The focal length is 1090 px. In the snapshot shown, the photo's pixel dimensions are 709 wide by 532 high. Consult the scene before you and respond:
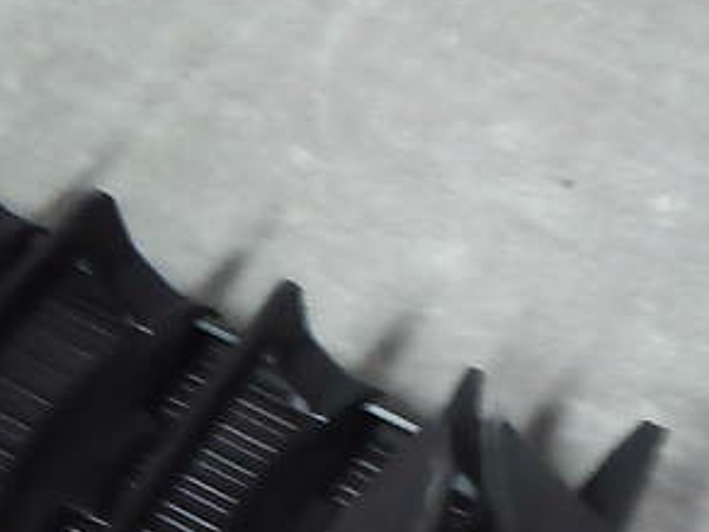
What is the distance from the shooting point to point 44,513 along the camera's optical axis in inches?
13.51

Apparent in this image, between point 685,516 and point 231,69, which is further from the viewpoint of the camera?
point 231,69

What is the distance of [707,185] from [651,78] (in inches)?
2.27

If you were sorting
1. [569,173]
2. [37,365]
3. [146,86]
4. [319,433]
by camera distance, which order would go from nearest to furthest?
1. [319,433]
2. [37,365]
3. [569,173]
4. [146,86]

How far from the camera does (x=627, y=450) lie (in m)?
0.28

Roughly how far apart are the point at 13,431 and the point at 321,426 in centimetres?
9.4

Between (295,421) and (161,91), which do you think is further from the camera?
(161,91)

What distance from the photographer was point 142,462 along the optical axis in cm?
36.0

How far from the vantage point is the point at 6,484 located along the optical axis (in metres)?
0.33

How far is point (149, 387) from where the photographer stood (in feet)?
1.20

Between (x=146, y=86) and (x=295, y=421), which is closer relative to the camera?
(x=295, y=421)

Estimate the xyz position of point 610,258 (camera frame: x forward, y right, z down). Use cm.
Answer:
(40.3, 9.6, -0.2)

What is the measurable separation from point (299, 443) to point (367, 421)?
0.103 ft

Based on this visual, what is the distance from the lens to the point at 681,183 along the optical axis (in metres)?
0.42

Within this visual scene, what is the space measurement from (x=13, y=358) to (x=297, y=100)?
156 millimetres

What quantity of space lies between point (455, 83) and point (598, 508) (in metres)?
0.22

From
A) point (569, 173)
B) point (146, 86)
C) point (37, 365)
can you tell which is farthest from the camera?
point (146, 86)

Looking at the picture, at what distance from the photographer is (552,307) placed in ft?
1.29

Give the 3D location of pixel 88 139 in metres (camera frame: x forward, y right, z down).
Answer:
(0.437, -0.103, -0.050)

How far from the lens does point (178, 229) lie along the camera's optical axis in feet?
1.36

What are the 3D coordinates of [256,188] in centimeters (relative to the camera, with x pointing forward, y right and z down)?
(42.4, -3.8, -3.0)

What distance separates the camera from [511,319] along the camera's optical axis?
0.39 meters

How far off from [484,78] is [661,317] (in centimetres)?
12.8
